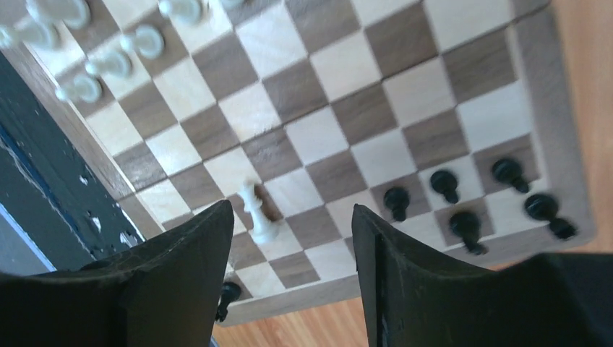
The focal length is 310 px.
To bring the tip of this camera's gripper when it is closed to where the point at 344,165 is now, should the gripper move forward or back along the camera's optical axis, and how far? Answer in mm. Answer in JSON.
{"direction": "forward", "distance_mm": 41}

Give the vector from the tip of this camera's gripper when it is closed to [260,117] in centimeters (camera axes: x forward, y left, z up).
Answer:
(3.6, 2.0, 5.0)

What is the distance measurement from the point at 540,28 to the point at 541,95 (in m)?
0.03

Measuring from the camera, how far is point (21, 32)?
16.8 centimetres

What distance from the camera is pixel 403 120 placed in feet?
0.57

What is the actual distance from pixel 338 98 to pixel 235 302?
18.9 cm

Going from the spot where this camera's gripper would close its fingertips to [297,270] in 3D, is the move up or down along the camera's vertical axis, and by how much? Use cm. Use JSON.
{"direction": "down", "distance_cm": 5.6}

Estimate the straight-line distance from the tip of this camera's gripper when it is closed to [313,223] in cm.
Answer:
6.7

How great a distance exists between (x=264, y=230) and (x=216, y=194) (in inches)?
1.65

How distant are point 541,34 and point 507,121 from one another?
0.141 feet

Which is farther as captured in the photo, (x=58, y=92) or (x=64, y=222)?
(x=64, y=222)

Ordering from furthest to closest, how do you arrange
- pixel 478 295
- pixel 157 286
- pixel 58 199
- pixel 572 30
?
pixel 58 199 > pixel 572 30 > pixel 157 286 > pixel 478 295

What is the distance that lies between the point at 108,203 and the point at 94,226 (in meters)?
0.03

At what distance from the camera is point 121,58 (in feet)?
0.59

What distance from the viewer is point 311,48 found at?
0.17 metres

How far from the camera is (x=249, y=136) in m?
0.19

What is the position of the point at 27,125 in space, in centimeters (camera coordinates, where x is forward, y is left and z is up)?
(24.7, 22.1, 3.7)

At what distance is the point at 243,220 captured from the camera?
0.22 meters

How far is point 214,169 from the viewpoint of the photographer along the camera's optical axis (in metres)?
0.21

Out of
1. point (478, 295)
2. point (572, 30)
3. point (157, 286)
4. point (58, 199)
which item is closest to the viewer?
point (478, 295)

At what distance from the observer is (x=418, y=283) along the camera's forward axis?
0.200 ft

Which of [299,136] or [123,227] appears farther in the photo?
[123,227]

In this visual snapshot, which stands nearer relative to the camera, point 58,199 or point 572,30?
point 572,30

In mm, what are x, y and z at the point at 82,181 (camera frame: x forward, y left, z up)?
(263, 190, -9)

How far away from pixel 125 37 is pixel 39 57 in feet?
0.22

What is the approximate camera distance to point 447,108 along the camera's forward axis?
0.546 feet

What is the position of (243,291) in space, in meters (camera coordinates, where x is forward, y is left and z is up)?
(0.252, 0.049, -0.098)
